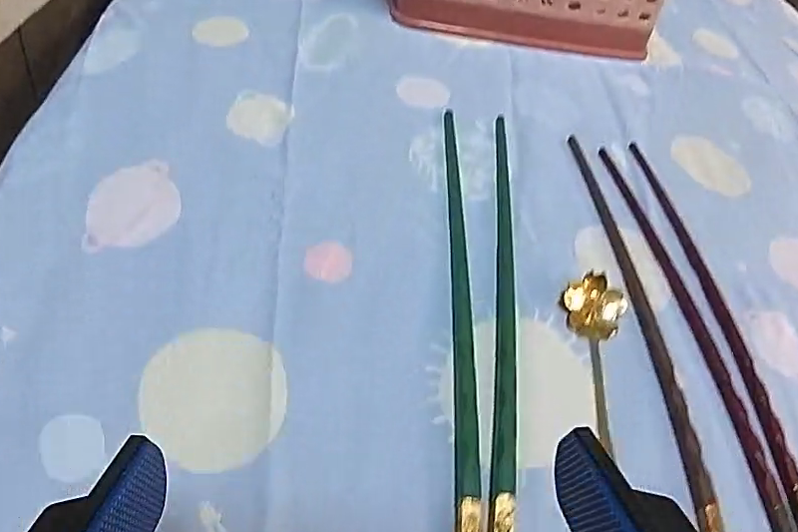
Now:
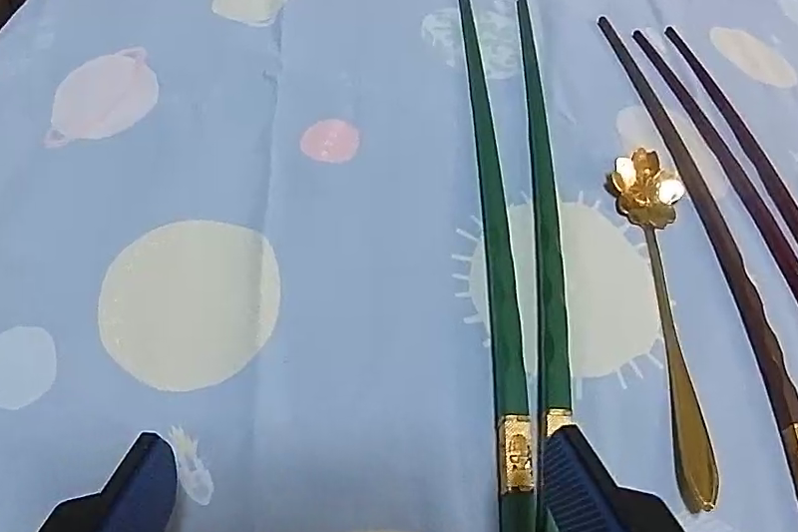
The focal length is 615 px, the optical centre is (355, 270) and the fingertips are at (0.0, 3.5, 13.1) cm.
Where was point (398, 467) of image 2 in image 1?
out of view
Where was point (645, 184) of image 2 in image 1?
[592, 304]
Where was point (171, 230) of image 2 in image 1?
[195, 336]
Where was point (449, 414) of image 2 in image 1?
[418, 496]
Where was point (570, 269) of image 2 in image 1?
[522, 379]
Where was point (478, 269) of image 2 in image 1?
[447, 377]
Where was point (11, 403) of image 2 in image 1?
[67, 478]
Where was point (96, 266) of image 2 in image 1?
[133, 364]
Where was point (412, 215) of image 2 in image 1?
[394, 330]
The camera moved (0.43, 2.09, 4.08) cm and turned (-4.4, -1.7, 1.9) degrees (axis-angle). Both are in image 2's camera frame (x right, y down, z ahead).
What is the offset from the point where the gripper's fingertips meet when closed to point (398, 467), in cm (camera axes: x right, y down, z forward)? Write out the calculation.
Match in image 1: out of view, so can't triangulate
Depth by eye ≈ 14.0 cm
Right of the camera ≈ 1.0 cm
Down from the camera ≈ 4.7 cm
Offset = (right, down, depth) - fingertips = (1.0, 4.7, 14.0) - (0.0, 3.5, 13.1) = (1.0, 1.2, 0.9) cm
Would the fingertips close on that exact spot? maybe
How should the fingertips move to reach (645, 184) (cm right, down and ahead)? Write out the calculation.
Match in image 1: (592, 304)
Lens distortion: too large to triangulate
Depth by eye ≈ 18.6 cm
Right of the camera ≈ 9.6 cm
Down from the camera ≈ -2.8 cm
Offset = (right, down, depth) - fingertips = (9.6, -2.8, 18.6) - (0.0, 3.5, 13.1) = (9.6, -6.3, 5.5) cm
Would the fingertips close on that exact spot? no
